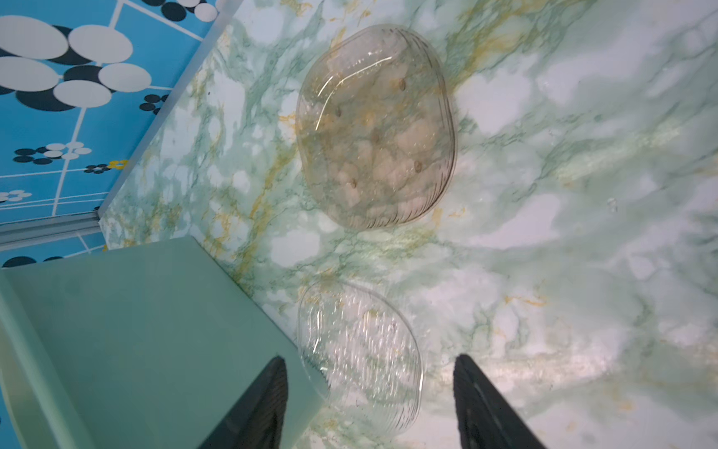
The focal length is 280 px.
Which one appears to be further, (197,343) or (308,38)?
(197,343)

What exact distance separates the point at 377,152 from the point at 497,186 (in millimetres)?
98

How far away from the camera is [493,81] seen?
0.187 metres

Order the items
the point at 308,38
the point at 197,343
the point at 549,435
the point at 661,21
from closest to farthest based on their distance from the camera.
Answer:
1. the point at 661,21
2. the point at 549,435
3. the point at 308,38
4. the point at 197,343

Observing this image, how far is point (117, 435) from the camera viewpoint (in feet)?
0.676

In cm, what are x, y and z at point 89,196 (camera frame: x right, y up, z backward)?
(-55.0, 5.4, -57.3)

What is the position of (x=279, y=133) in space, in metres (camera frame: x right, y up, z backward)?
(-0.084, 0.091, -0.293)

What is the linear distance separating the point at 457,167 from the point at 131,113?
0.499 metres

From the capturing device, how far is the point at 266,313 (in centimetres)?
36.0

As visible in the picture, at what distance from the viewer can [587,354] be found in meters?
0.190

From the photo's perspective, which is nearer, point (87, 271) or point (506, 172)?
point (506, 172)

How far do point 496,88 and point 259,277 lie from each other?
311 millimetres

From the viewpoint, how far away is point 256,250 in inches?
13.67

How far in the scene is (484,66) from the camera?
0.188 meters

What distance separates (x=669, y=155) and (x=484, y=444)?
0.183 meters

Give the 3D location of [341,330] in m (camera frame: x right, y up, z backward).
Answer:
(-0.018, -0.103, -0.299)

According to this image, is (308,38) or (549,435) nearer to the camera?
(549,435)

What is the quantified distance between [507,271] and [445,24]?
173 millimetres

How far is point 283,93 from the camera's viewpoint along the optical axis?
0.281 meters

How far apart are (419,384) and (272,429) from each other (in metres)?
0.208

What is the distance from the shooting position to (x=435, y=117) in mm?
210

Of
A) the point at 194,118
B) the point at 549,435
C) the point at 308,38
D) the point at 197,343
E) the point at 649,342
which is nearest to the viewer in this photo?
the point at 649,342

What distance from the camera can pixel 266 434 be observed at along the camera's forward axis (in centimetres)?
8.5
